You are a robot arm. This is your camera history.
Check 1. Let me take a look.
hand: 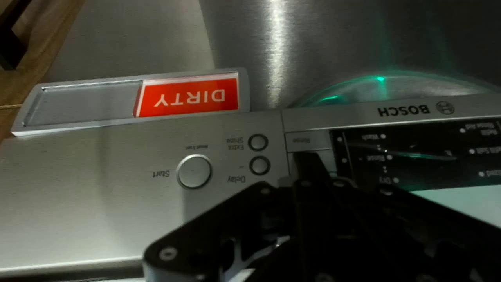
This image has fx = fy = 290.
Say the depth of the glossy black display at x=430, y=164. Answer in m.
0.177
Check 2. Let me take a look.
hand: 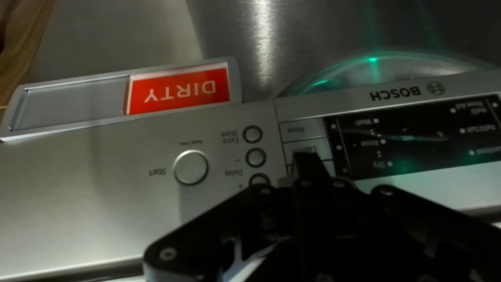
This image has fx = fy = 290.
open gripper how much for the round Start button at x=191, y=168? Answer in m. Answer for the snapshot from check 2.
0.023
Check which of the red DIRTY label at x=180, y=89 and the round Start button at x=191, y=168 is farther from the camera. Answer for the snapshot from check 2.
red DIRTY label
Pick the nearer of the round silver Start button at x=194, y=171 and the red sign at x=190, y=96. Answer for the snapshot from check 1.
round silver Start button
